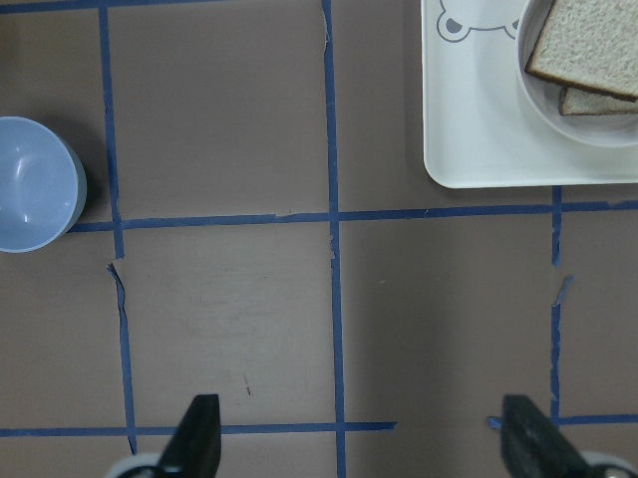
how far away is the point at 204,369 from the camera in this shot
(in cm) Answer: It's roughly 52.9 centimetres from the lens.
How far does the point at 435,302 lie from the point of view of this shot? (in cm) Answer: Looks like 51.2 centimetres.
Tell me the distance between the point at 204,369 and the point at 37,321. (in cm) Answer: They're about 20.2 centimetres apart.
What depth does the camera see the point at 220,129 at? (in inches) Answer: 20.0 inches or so.
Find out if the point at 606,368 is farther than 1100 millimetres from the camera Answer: No.
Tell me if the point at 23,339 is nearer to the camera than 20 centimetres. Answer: No.
